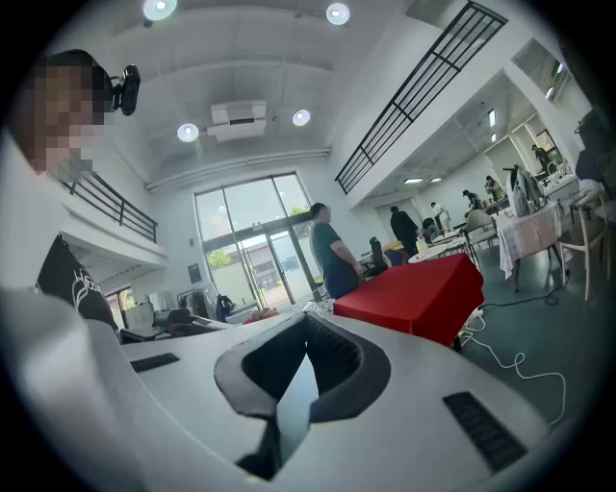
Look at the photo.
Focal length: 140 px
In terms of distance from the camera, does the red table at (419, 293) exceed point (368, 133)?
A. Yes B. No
B.
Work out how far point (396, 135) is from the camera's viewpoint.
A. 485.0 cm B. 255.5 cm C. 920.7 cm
B.
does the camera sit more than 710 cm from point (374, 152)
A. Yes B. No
B.
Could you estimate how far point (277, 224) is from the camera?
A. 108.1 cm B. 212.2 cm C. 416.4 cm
C.
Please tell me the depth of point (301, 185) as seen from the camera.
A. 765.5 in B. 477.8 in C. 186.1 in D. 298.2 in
C.
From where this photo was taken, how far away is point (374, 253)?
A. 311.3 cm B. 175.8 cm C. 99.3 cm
A.
